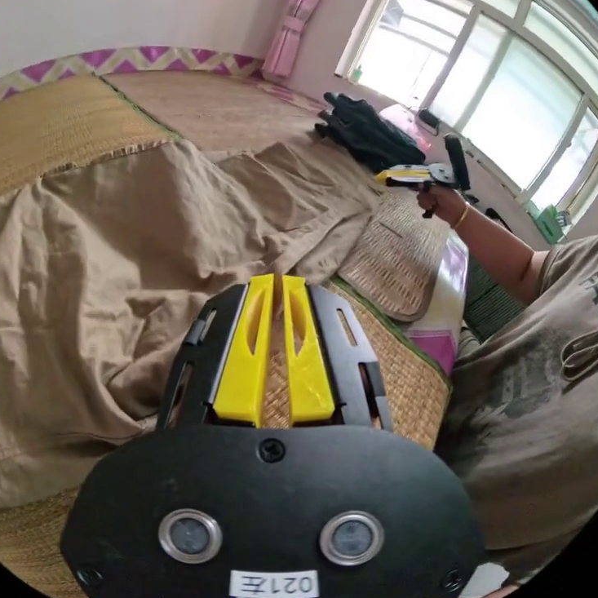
farther from camera (the point at (182,76) vs the point at (418,417)) ... The point at (182,76)
farther from camera (the point at (250,186) vs the point at (343,126)) ... The point at (343,126)
farther from camera (the point at (400,120) vs the point at (443,206)) ... The point at (400,120)
